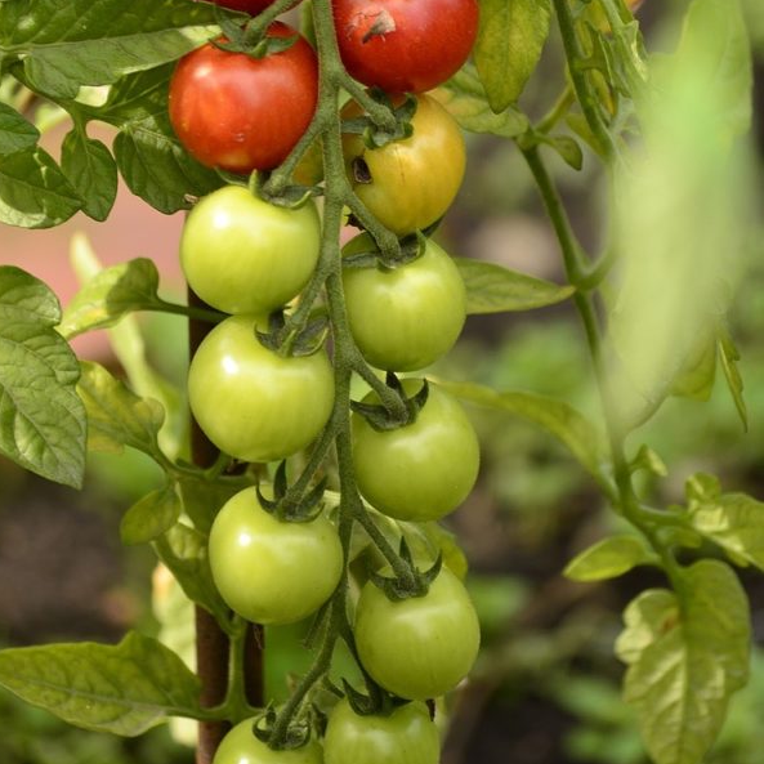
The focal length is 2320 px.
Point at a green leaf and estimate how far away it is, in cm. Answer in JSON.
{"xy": [19, 372], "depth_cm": 45.7}
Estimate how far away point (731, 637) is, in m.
0.585
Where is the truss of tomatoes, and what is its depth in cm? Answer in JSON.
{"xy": [382, 175], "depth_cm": 44.9}
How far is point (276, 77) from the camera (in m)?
0.442
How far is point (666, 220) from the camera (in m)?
0.278
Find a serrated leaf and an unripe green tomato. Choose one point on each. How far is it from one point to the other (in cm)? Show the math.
Serrated leaf: pixel (101, 680), depth ≈ 52.3 cm
Unripe green tomato: pixel (258, 393), depth ≈ 43.7 cm
Gap in the image plane ≈ 8.1 cm
Depth gap = 52.3 − 43.7 = 8.6 cm
Distance = √(gap in the image plane² + depth gap²) = √(8.1² + 8.6²) = 11.8 cm
